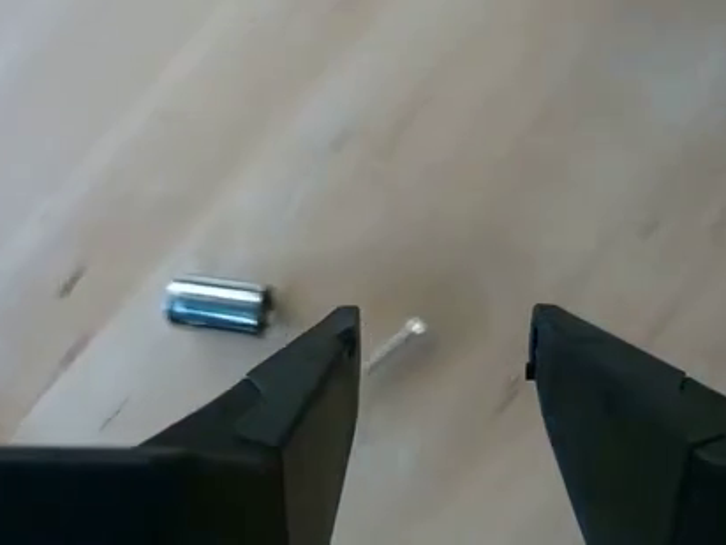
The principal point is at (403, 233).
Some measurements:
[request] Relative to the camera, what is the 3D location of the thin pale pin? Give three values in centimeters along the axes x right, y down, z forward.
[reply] -0.1, 3.3, 16.8
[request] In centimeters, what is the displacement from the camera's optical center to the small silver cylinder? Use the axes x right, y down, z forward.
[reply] -5.5, 2.2, 17.0
